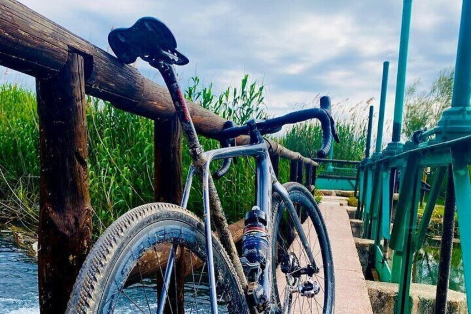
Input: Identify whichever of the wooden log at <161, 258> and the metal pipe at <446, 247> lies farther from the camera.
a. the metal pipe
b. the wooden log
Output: a.
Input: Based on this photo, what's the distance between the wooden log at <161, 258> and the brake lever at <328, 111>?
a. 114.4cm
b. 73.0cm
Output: b.
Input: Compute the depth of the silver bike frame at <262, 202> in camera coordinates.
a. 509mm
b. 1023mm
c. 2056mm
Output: c.
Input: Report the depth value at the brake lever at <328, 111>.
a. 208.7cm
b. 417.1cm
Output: a.
